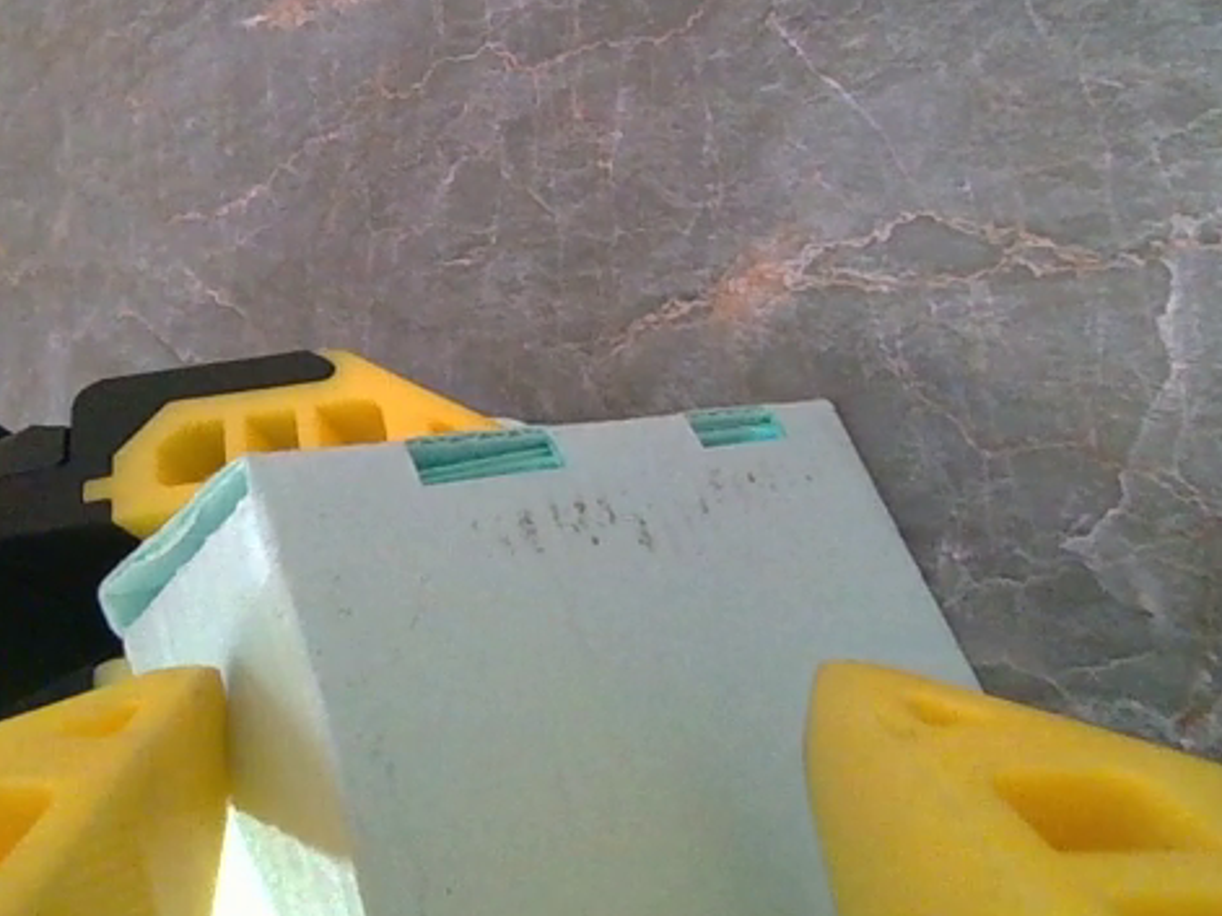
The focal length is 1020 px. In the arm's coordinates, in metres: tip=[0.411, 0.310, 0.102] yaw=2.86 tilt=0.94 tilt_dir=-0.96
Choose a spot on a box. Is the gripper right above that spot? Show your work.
Box: pixel (585, 701)
Going straight down, the gripper lands at: (520, 710)
Gap right in the image ≈ 0.003 m
Gap up in the image ≈ 0.000 m
Image right, in the arm's axes = (cos(yaw), sin(yaw)) = (cos(2.86), sin(2.86)) = (-0.961, 0.278)
Image up, in the arm's axes = (-sin(yaw), cos(yaw)) = (-0.278, -0.961)
Move = gap right · image right + gap up · image up = 0.003 · (-0.961, 0.278) + 0.000 · (-0.278, -0.961) = (-0.003, 0.001) m
New position = tip + move = (0.411, 0.310) + (-0.003, 0.001) = (0.408, 0.311) m
Distance to move = √((-0.003)² + 0.001²) = 0.003 m
Lined up (within 0.02 m)? 0.003 < 0.02, so yes
